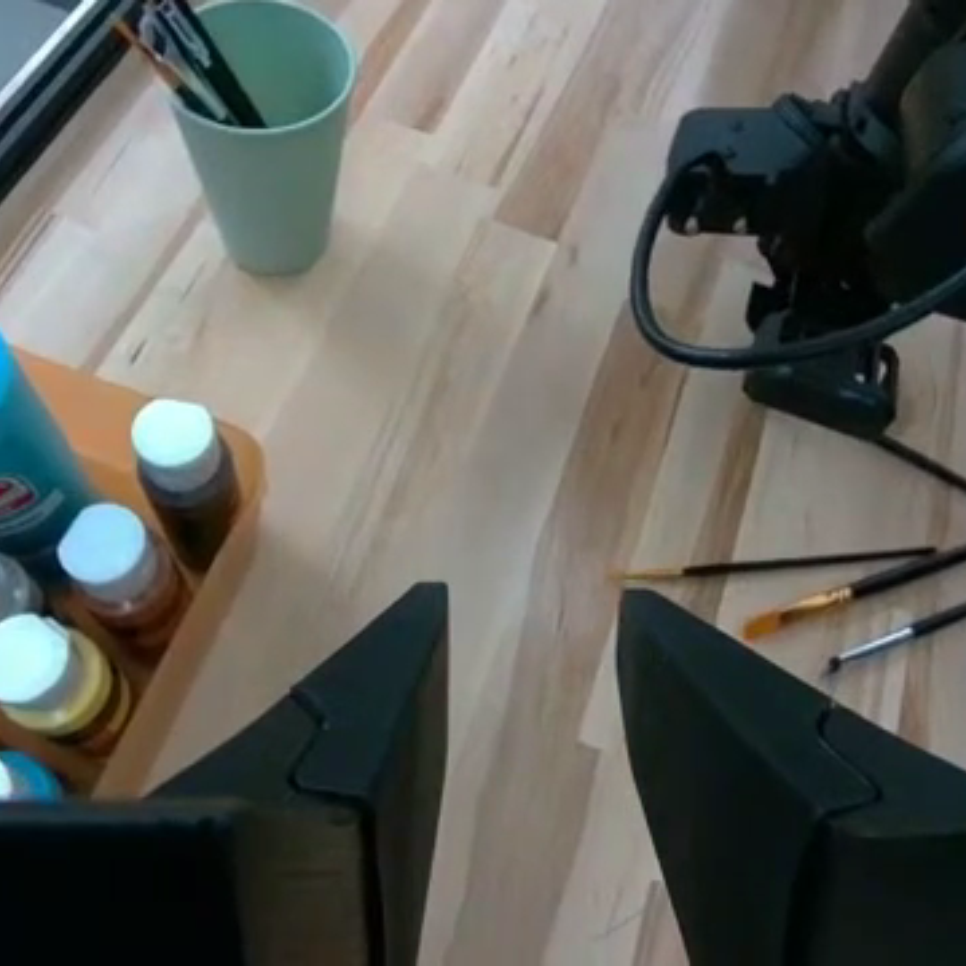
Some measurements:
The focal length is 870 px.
Q: Am I, at my fingertips, closer than 19 centimetres to the paintbrush at 951,559? True or false?
A: false
Q: How much do I need to move up or down, in my own frame, to center the gripper on the green cup in centimetres? Round it. Spell it out.
A: six centimetres up
Q: left or right of the gripper, the green cup?
A: left
Q: How far away from the viewer does the green cup sit in centimetres? Round it. Spell it out.
A: thirty-seven centimetres
